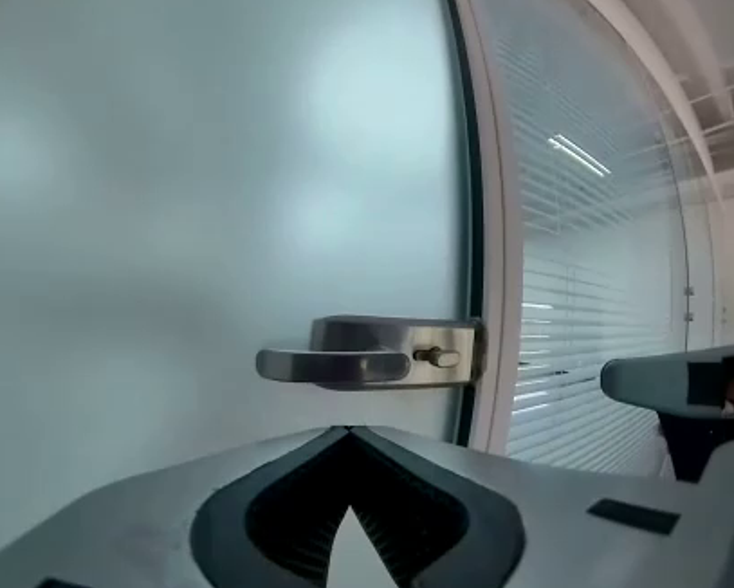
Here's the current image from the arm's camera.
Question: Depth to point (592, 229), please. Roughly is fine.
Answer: 0.43 m

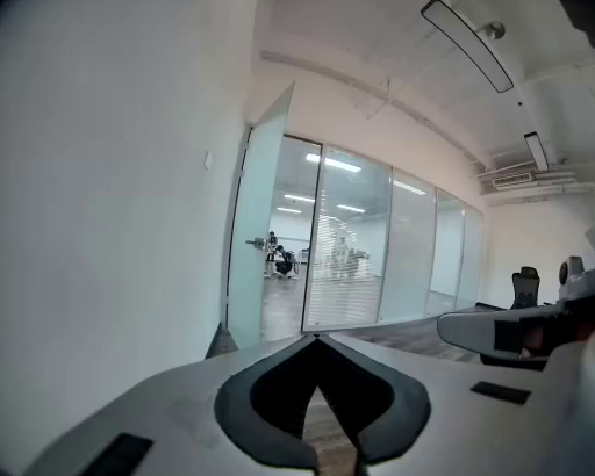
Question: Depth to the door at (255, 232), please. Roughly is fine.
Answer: 1.26 m

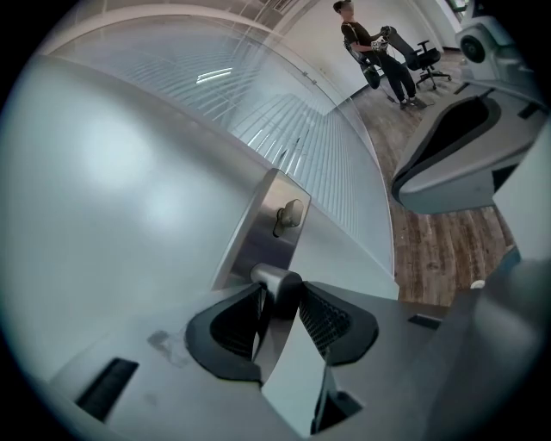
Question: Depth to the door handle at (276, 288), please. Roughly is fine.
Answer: 0.08 m

